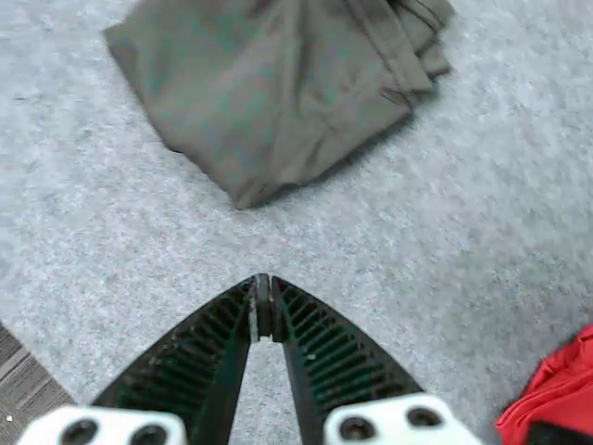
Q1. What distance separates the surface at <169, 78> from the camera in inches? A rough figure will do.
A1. 10 inches

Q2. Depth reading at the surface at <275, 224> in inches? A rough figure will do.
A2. 11 inches

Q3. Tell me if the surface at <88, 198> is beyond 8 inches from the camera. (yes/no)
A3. Yes

